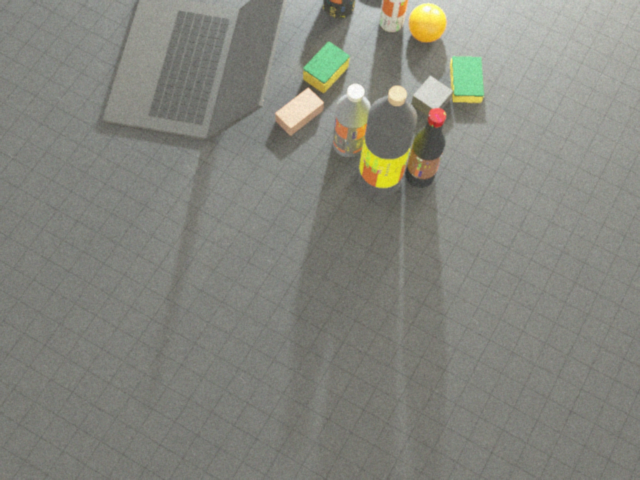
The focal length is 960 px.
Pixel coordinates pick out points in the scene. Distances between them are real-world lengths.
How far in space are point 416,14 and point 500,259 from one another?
0.549 m

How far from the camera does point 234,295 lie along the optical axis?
1.806 metres

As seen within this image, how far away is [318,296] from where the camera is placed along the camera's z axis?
5.943ft

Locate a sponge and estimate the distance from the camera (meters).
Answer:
(326, 67), 1.968 meters

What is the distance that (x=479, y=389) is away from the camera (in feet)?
5.748

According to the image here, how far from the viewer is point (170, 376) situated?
5.704ft

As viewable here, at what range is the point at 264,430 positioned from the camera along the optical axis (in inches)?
67.18

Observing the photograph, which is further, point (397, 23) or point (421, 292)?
point (397, 23)

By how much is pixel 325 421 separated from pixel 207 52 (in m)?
0.811

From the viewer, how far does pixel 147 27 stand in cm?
202.3

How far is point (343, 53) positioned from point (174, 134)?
0.387 m

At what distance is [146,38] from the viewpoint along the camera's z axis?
79.23 inches

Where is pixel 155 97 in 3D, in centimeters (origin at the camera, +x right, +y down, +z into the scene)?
(-33.6, -29.1, 195.5)

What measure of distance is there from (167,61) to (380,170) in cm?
53.0

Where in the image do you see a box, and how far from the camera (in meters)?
(431, 96), 1.955 meters

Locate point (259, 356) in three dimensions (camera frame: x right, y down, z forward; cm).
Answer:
(-11.1, 21.4, 176.0)

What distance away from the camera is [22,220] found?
6.067 ft

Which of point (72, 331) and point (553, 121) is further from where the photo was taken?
point (553, 121)

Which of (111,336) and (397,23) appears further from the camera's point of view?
(397,23)
